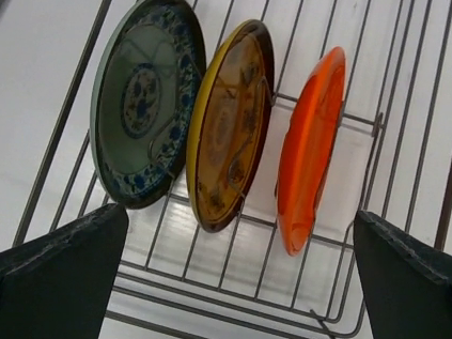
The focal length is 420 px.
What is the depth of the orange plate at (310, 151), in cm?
26.7
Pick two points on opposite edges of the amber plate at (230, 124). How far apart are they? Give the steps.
Real size ≈ 14.0 cm
Edges: (203, 228), (255, 21)
Size in the image = √((255 − 203)² + (228 − 21)²) = 213 px
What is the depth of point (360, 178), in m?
0.382
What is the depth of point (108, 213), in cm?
13.6
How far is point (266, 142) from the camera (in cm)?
37.7
